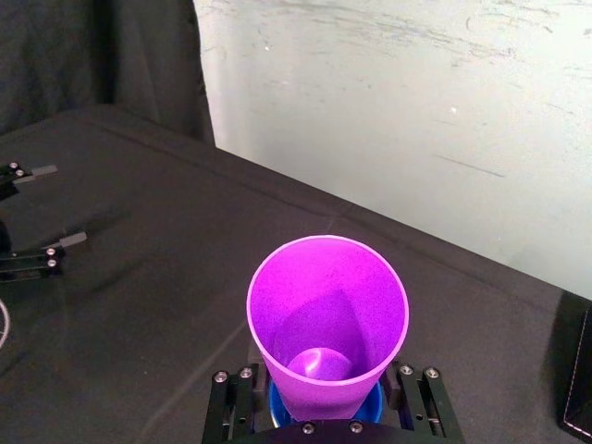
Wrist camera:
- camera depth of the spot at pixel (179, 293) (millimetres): 376
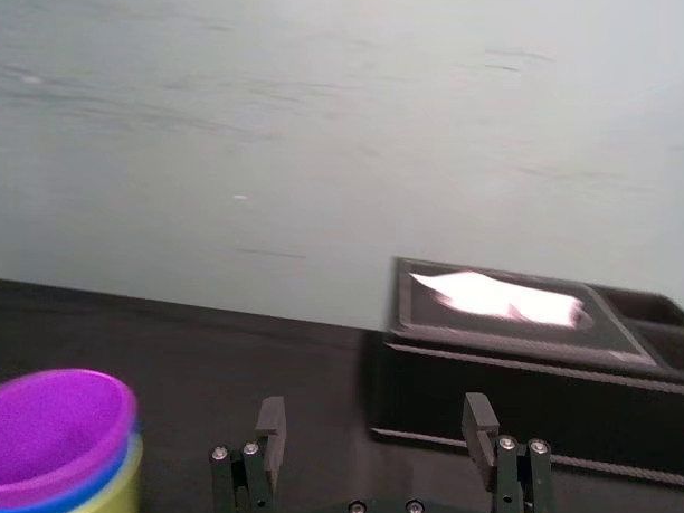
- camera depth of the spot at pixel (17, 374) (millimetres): 343
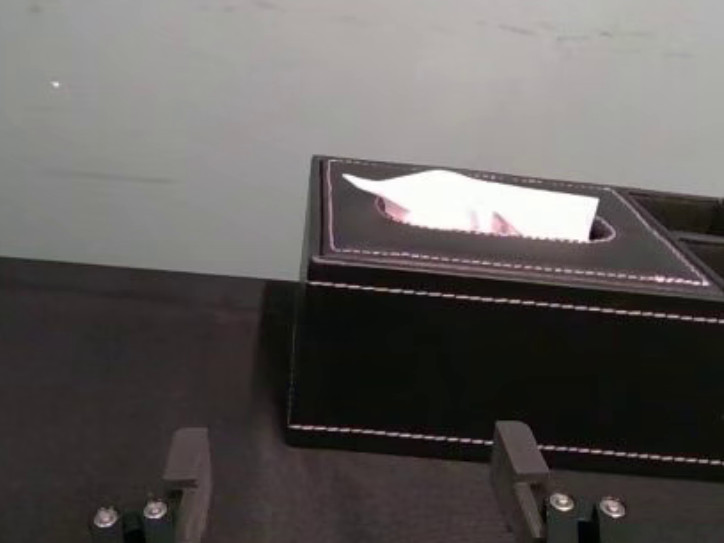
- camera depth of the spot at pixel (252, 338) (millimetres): 387
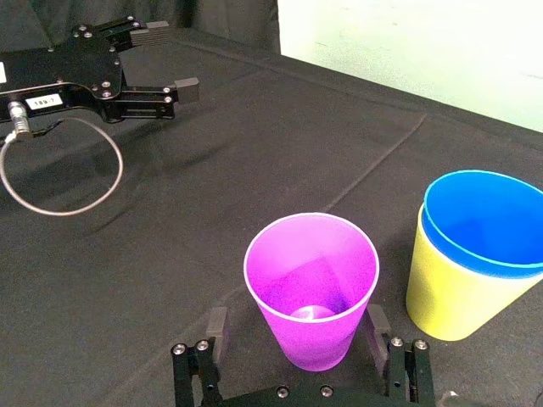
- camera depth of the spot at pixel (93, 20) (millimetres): 622
